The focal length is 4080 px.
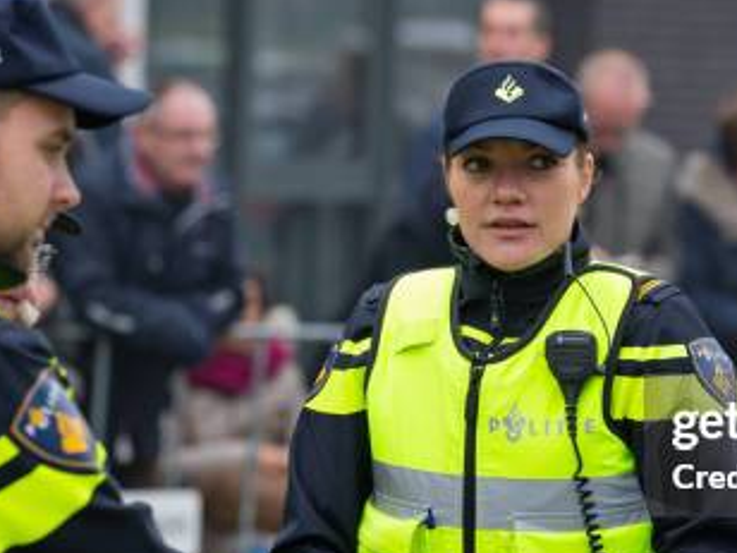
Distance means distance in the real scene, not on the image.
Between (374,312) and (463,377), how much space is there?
1.17 ft

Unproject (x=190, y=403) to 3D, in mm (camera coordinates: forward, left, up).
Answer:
(14144, 617, -439)

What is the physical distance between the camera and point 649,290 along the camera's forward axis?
753 centimetres

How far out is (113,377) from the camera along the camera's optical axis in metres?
13.5

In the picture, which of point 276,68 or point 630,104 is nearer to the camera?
point 630,104

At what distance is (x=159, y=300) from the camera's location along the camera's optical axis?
13429 mm

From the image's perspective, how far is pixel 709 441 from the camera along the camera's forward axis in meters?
7.41

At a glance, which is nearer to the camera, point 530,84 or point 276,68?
point 530,84

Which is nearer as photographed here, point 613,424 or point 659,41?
point 613,424

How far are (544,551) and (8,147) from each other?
1396 mm

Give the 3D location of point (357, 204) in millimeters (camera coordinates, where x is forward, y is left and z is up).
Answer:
(20514, 54, 361)

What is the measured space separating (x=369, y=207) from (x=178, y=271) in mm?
6943

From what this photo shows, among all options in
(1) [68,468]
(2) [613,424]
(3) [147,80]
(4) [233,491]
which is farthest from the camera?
(3) [147,80]

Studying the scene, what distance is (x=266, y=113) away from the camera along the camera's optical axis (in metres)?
20.1

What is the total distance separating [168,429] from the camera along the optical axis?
13881mm

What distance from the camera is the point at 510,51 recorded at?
15.0 meters

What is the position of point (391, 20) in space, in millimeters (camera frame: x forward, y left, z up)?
(20411, -114, 1281)

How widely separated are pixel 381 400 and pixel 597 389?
423 mm

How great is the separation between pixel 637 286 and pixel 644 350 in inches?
9.5

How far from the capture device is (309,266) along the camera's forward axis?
66.8 ft

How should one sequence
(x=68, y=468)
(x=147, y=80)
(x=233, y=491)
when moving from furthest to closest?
(x=147, y=80), (x=233, y=491), (x=68, y=468)

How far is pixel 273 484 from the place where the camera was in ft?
46.6

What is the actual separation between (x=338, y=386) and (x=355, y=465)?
156 millimetres
